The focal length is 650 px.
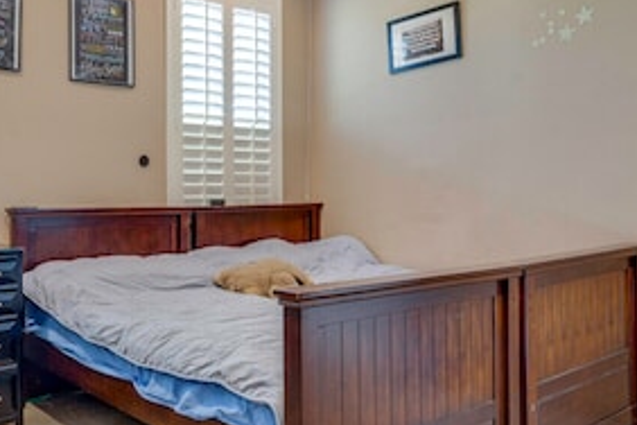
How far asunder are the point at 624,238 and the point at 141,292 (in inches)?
94.7

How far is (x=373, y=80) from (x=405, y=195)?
0.83 meters

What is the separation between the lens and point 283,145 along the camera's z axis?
4.80m

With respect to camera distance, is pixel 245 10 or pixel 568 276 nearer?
pixel 568 276

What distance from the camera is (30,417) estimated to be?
310cm

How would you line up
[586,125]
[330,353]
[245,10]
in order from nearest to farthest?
[330,353], [586,125], [245,10]

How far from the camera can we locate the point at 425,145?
4.37 metres

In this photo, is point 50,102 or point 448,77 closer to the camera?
point 50,102

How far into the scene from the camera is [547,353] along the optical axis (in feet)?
9.46

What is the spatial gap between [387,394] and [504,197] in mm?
2196

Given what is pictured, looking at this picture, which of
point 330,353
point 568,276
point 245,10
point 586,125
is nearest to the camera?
point 330,353

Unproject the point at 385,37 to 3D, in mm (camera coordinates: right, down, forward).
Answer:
(414, -1185, 4545)

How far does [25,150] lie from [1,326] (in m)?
1.07

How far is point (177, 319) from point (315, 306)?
957 millimetres

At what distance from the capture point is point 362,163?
4.71m

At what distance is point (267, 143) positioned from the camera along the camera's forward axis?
4.67 m

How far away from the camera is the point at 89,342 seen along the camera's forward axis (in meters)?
2.76

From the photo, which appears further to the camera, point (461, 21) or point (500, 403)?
point (461, 21)

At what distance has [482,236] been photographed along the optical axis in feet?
13.6

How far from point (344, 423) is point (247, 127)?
2.89 m

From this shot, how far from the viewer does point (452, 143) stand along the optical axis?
13.9ft

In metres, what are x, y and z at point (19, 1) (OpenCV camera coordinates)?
(-1.64, -1.17, 3.31)

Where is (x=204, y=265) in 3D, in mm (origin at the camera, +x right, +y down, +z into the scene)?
(-651, 295, 3615)
